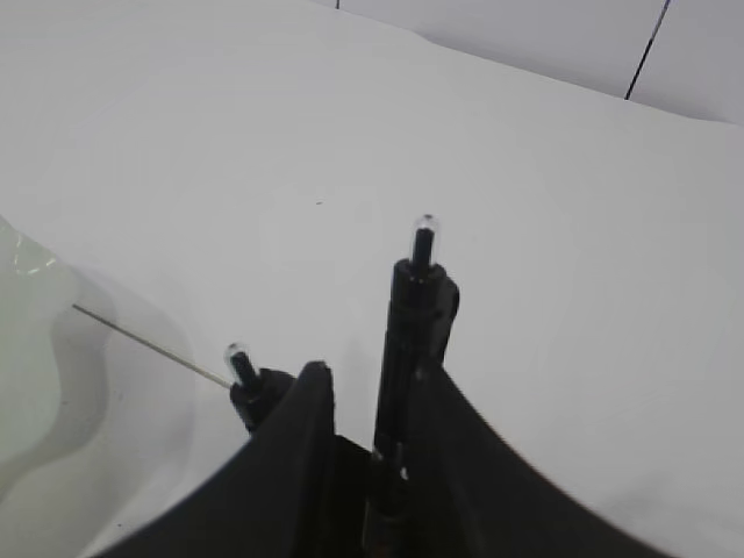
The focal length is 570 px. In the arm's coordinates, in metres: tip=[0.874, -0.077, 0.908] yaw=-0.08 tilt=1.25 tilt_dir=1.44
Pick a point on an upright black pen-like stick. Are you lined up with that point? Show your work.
Upright black pen-like stick: pixel (416, 303)
Going straight down, the gripper lands at: (349, 455)
Error right in the picture: about 0.007 m
Error up in the picture: about 0.008 m
Picture right, in the arm's axes = (cos(yaw), sin(yaw)) = (cos(-0.08), sin(-0.08)) = (0.997, -0.080)
Picture up, in the arm's axes = (-sin(yaw), cos(yaw)) = (0.080, 0.997)
Move = error right * picture right + error up * picture up = 0.007 * (0.997, -0.080) + 0.008 * (0.080, 0.997) = (0.008, 0.007) m
Target = tip + move = (0.874, -0.077) + (0.008, 0.007) = (0.882, -0.070) m
Distance to move = sqrt(0.008^2 + 0.007^2) = 0.011 m
Lined up (within 0.02 m)? 0.011 < 0.02, so yes
